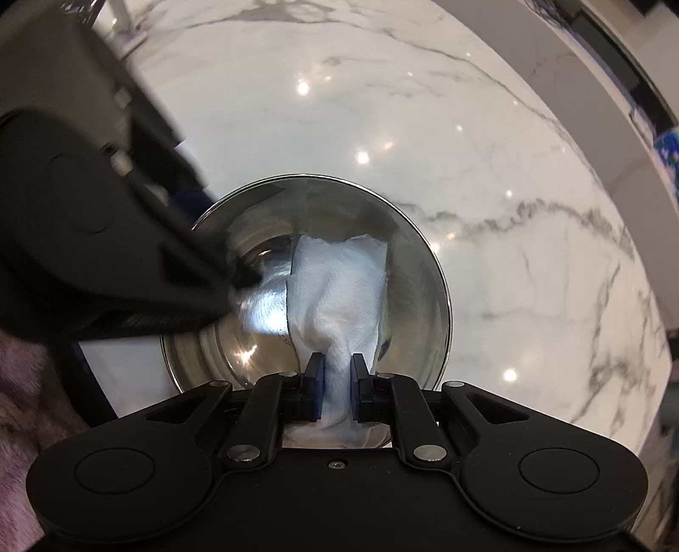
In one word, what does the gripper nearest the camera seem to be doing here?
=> Gripping
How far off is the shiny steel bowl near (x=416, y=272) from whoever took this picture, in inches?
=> 5.6 in.
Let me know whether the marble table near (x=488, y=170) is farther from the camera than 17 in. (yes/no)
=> No.
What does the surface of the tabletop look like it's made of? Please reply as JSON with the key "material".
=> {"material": "marble"}
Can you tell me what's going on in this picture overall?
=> A black gripper at the bottom of the view is pinching a piece of white, tissue-like material in a shiny metal bowl. The bowl sits on a white, grey-veined surface that reflects several lights. Another dark, blurry device reaches in from the left, and some fuzzy pinkish-purple fabric shows at the lower left.
